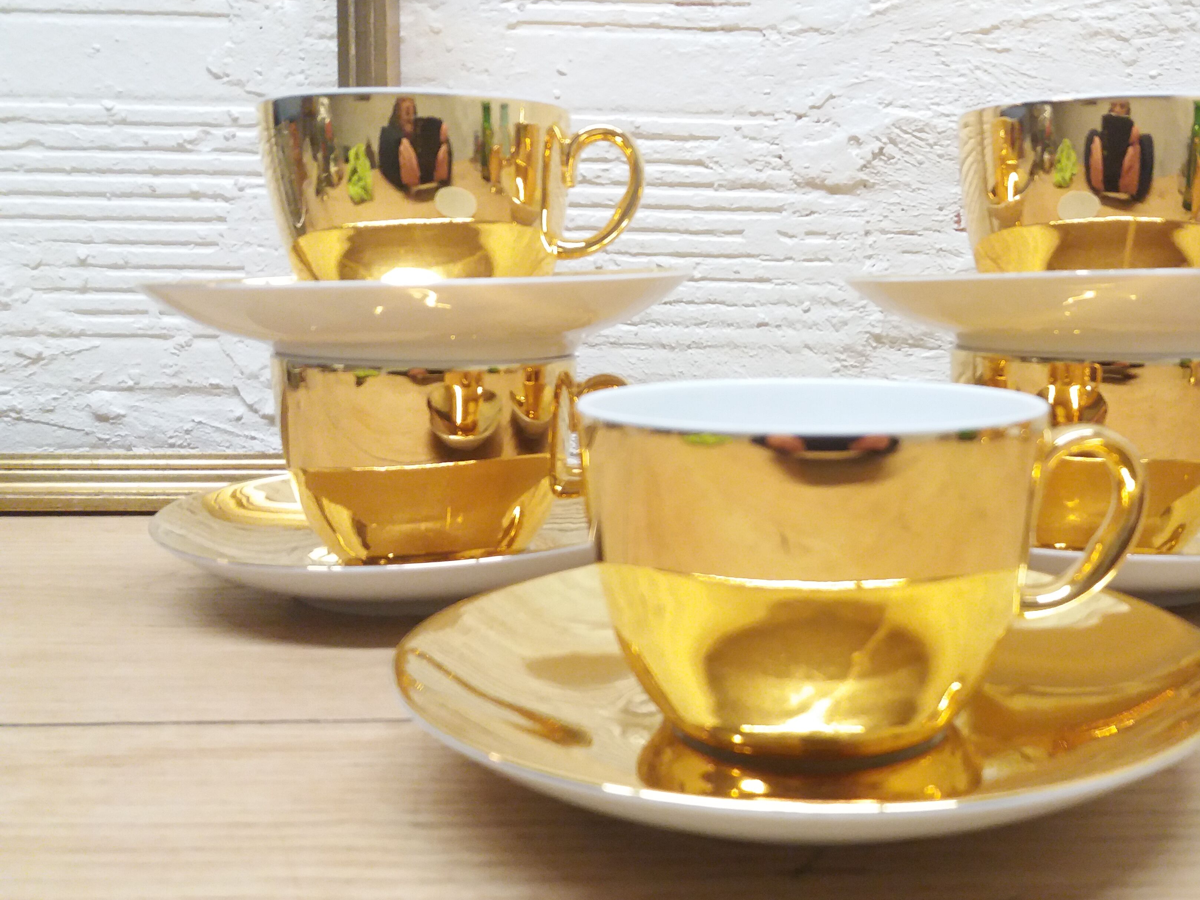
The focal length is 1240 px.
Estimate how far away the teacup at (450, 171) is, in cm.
35.9
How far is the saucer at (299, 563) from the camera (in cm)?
38.1
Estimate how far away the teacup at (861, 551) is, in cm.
24.3
